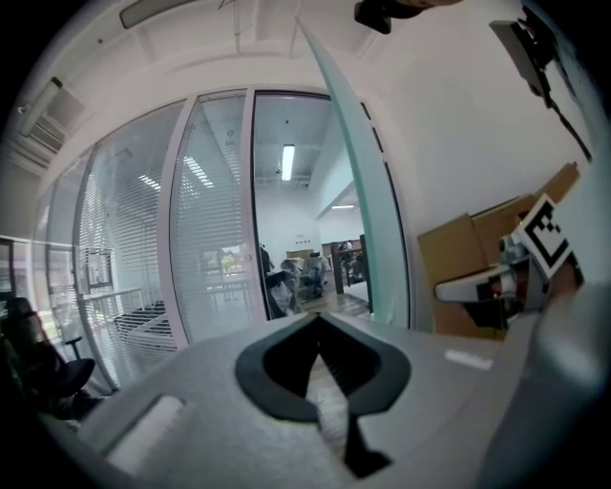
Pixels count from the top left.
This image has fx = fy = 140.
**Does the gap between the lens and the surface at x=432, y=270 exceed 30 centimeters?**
Yes.

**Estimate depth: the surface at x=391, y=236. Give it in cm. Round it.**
81 centimeters.

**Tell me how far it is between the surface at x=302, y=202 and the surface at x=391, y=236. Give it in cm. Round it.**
354 centimeters.

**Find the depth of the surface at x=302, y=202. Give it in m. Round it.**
4.09 meters.

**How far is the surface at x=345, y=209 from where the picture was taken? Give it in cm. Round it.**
414 centimeters.

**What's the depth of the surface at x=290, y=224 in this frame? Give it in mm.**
3964 millimeters.

